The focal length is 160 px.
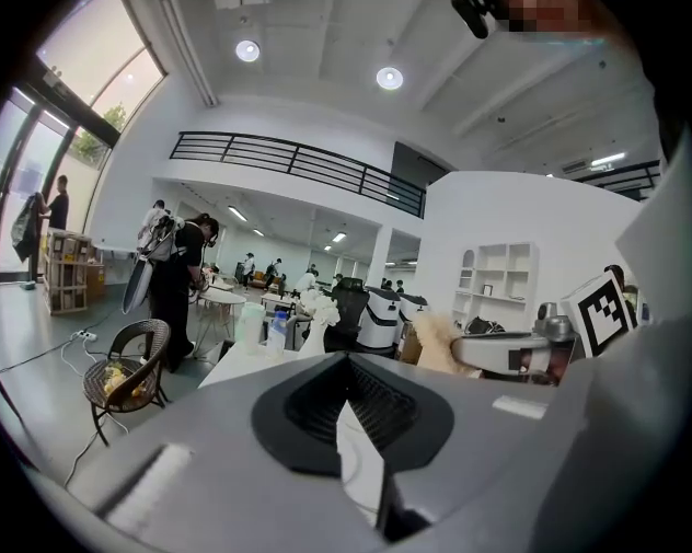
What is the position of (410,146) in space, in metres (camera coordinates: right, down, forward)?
(1.712, -3.442, 3.530)

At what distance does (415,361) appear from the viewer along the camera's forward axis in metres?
2.328

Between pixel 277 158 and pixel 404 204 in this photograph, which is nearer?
pixel 277 158

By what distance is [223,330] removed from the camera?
7.215ft

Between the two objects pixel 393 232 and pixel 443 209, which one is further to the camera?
pixel 393 232

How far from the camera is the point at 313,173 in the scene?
3158 millimetres

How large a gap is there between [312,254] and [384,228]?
356.0 centimetres

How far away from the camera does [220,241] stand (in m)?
5.502

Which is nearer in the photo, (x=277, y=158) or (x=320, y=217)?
(x=277, y=158)

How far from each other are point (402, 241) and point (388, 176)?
167.4cm

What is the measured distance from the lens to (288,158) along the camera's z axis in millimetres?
2981

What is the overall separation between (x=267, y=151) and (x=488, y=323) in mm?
4767

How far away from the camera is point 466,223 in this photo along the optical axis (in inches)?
91.24

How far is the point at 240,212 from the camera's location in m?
4.296

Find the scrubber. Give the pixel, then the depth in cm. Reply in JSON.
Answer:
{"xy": [441, 342], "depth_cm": 15.8}

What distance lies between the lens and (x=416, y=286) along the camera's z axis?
3.394 metres

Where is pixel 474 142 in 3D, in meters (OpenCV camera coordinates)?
(3.690, -3.780, 3.195)

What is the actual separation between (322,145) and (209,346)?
4318mm
